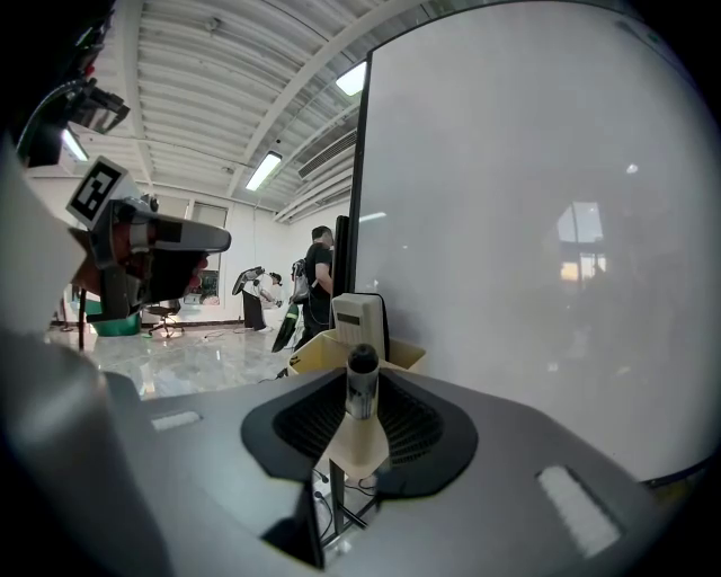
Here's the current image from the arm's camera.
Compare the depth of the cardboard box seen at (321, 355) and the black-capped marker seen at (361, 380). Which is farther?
Farther: the cardboard box

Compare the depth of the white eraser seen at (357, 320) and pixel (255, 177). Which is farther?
Farther: pixel (255, 177)

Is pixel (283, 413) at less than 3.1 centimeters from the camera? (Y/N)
N

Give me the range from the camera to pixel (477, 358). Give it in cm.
About 14.6 centimeters.

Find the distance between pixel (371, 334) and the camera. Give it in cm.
Depth: 16.0 centimeters.

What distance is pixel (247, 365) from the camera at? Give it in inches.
Pixel (247, 365) sits about 82.0 inches away.

